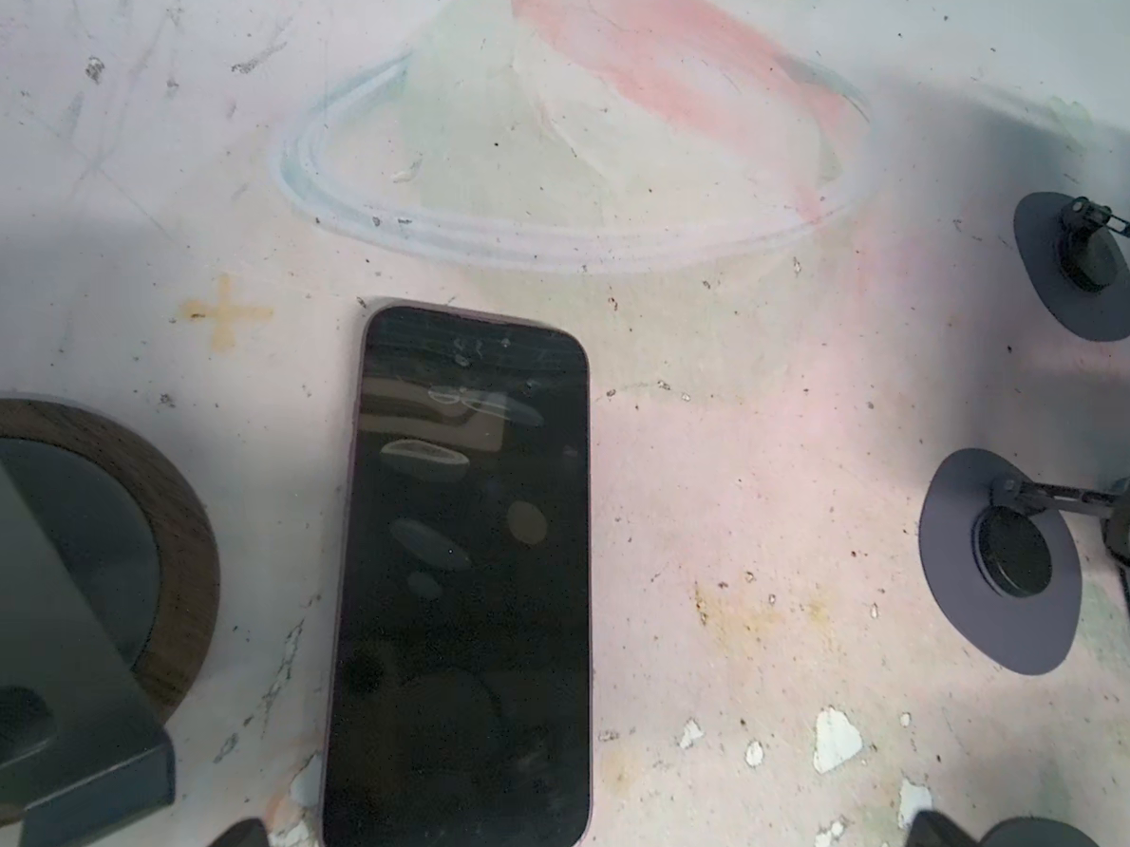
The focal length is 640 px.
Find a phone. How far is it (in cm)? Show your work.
Pixel: (459, 695)
Edge pixels: (341, 587), (589, 599)
Size in pixels = √((589 − 341)² + (599 − 587)²) = 248 px
Actual size ≈ 7.1 cm
Depth = focal length × actual size / size in pixels = 640 × 7.1 / 248 = 18.3 cm
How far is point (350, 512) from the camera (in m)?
0.179
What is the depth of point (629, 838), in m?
0.187
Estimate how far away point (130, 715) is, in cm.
12.2
